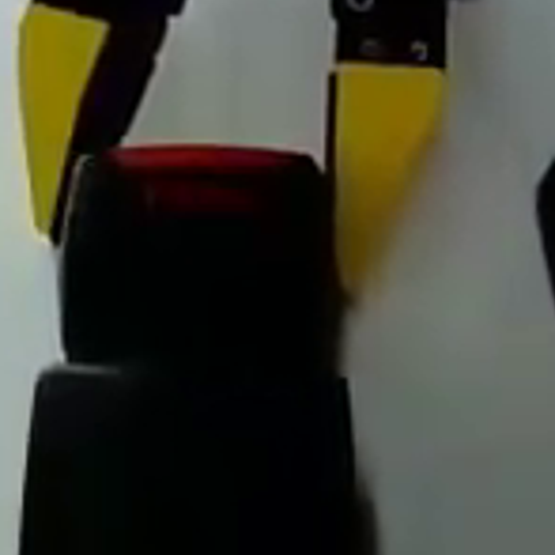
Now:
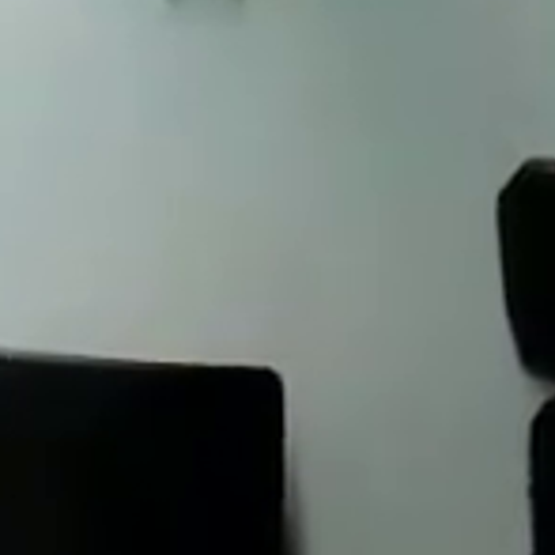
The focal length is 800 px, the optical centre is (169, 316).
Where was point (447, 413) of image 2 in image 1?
[505, 407]
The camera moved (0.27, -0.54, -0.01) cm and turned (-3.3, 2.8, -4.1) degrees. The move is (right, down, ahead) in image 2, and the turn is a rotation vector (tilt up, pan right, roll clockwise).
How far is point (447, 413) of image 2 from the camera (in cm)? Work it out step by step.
In image 1: (505, 407)
Lens distortion: too large to triangulate
Depth ≈ 15.1 cm
